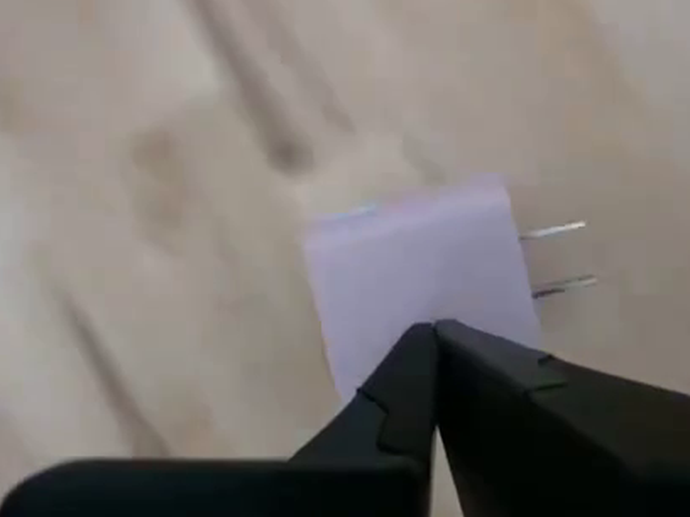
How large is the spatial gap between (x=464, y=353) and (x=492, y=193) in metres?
0.038

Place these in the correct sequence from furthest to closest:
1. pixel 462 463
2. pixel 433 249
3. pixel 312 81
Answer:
pixel 312 81 > pixel 433 249 > pixel 462 463

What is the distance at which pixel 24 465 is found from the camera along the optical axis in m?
0.143

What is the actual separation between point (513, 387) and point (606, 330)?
0.063 m

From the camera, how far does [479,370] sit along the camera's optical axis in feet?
0.252

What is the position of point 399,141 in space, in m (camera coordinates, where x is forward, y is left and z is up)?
(0.126, -0.013, 0.027)

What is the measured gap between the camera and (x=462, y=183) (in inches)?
4.84

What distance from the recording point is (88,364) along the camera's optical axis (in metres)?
0.140

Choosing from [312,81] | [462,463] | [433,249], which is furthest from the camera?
[312,81]

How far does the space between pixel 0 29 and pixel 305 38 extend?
81 mm

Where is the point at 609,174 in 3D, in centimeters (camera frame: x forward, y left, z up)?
(11.7, -5.9, 1.9)

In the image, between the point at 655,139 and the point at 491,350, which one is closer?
the point at 491,350

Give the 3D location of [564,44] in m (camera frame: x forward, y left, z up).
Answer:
(0.119, -0.049, 0.048)

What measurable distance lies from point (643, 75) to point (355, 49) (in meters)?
0.065

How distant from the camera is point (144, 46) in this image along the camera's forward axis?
0.137 meters

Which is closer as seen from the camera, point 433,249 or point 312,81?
point 433,249

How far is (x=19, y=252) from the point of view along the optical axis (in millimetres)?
143

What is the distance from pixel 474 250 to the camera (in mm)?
107

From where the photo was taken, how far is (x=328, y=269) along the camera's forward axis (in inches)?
4.37

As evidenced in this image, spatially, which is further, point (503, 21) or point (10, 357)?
point (10, 357)

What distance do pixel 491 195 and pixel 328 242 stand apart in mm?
34

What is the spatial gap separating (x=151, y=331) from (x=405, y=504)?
4.50 inches

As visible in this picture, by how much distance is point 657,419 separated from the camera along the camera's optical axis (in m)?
0.053
